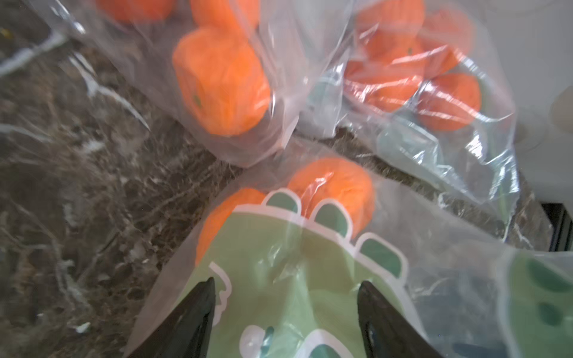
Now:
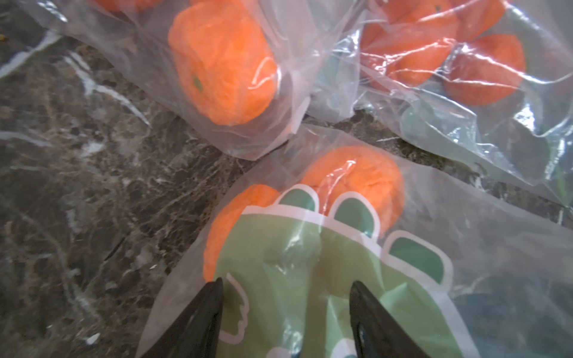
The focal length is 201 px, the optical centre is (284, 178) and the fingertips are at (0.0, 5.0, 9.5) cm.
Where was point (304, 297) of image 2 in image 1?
[284, 287]
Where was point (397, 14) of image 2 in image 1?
[375, 52]
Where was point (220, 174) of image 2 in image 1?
[213, 177]
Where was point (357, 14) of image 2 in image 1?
[342, 50]
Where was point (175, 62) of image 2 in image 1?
[179, 77]
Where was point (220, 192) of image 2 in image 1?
[212, 195]
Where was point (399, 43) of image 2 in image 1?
[377, 76]
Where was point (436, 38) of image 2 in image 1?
[407, 75]
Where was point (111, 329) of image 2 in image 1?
[101, 319]
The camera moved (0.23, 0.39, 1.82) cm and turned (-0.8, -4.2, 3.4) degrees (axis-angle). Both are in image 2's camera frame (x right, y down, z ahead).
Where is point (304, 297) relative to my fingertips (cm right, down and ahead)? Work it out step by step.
Same point in image 1: (284, 287)
Lens distortion: small
With the camera's turn undone = (284, 287) rotated by (0.8, 4.2, -3.4) degrees = (305, 283)
Parallax in y = 283 - 297 = -14 px
Pixels from centre = 283 - 178 = 105 px
Depth = (focal length * move down - pixels from centre * move ahead) / parallax = (201 * 0.39 - 105 * 1.82) / (-14) = (78.39 - 191.1) / (-14) = -112.71 / (-14) = 8.1 cm
Right of the camera ≈ 0.8 cm
Down from the camera ≈ 4.5 cm
From the fingertips = (right, down, depth) - fingertips = (0.8, 4.5, 8.1) - (0.0, 5.0, 9.5) = (0.8, -0.5, -1.4) cm
Would the fingertips close on that exact spot? maybe
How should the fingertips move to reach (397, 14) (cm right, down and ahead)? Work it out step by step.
Same point in image 1: (375, 52)
Lens distortion: small
With the camera's turn undone = (375, 52) rotated by (0.8, 4.2, -3.4) degrees = (386, 38)
Parallax in y = 38 - 14 = 24 px
Pixels from centre = 38 - 178 = -140 px
Depth = (focal length * move down - pixels from centre * move ahead) / parallax = (201 * 0.39 - (-140) * 1.82) / 24 = (78.39 - (-254.8)) / 24 = 333.19 / 24 = 13.9 cm
Right of the camera ≈ 7.8 cm
Down from the camera ≈ -10.7 cm
From the fingertips = (right, down, depth) - fingertips = (7.8, -10.7, 13.9) - (0.0, 5.0, 9.5) = (7.8, -15.7, 4.4) cm
Would the fingertips close on that exact spot? no
